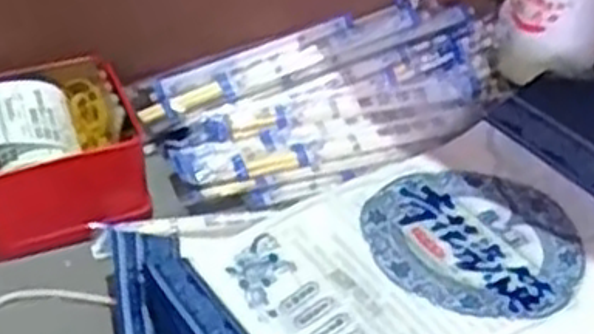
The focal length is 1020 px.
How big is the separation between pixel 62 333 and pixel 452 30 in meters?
0.343

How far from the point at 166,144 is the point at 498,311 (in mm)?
244

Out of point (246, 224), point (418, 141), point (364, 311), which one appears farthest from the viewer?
point (418, 141)

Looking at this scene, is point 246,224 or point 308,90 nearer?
point 246,224

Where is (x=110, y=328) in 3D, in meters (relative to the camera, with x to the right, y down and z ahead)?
(-0.100, 0.087, 0.542)

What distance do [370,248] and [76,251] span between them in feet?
0.562

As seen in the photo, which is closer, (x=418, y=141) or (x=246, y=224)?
(x=246, y=224)

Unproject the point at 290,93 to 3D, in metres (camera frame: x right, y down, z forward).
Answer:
(-0.005, -0.049, 0.681)

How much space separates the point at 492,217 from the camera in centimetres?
61.2

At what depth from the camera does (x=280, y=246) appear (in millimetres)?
570

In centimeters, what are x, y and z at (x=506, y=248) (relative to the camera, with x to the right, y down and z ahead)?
(12.2, 4.7, 59.2)

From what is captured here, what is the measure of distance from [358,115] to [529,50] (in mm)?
137

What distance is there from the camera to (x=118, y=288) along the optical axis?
0.550 m

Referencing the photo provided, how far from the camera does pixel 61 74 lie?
0.642 meters

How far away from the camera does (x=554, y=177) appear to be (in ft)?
2.066

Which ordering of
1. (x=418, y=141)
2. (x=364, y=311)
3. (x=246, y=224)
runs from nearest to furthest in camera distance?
(x=364, y=311)
(x=246, y=224)
(x=418, y=141)

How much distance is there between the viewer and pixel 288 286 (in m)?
0.553

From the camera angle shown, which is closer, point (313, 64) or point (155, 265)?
point (155, 265)

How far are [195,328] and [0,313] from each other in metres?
0.123

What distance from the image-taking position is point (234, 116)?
0.665 metres

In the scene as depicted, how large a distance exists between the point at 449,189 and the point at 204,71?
0.597 feet

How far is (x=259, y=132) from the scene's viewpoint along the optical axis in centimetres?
65.5

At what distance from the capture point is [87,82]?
0.650m
